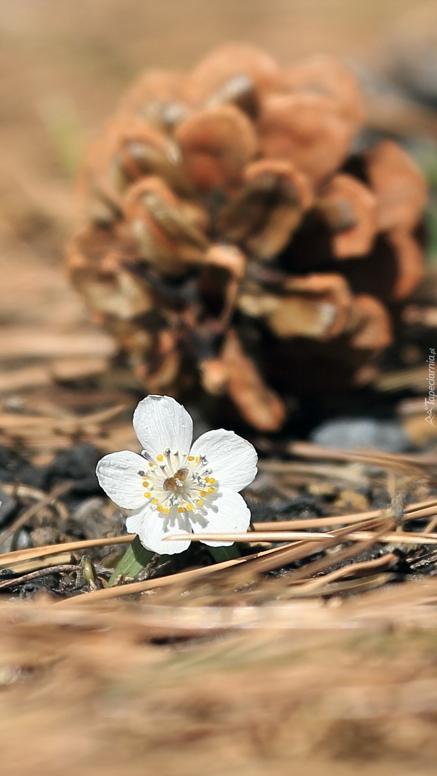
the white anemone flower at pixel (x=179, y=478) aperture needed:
1.8 cm.
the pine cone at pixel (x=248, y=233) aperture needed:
5.5 cm.
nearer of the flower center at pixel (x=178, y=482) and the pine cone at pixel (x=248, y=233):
The flower center.
